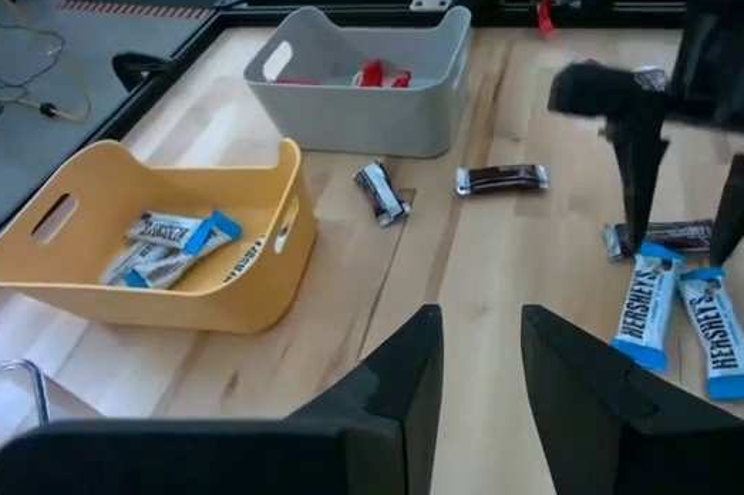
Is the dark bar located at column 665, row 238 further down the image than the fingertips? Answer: No.
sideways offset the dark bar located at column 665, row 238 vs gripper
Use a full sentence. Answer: The off-center distance of the dark bar located at column 665, row 238 from the gripper centerline is 15.4 centimetres right.
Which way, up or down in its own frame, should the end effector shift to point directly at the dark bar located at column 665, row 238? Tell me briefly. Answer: It's down.
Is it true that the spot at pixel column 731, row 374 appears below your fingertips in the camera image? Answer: Yes.
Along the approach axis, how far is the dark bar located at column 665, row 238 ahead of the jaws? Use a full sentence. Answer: Ignoring sideways offset, the dark bar located at column 665, row 238 is ahead of the fingertips along the gripper's pointing direction by 22.3 centimetres.
